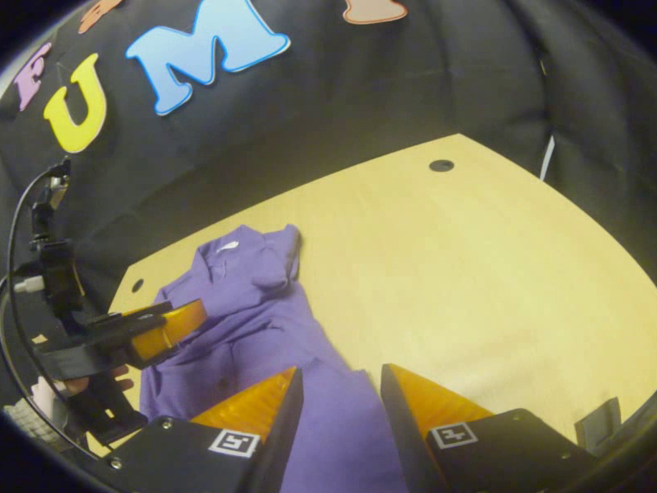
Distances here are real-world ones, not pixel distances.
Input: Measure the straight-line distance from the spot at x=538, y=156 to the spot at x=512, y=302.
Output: 609 millimetres.
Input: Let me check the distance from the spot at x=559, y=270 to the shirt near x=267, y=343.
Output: 407 millimetres.
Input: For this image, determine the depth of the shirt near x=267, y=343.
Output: 328 millimetres.
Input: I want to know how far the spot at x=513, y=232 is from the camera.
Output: 324 millimetres.
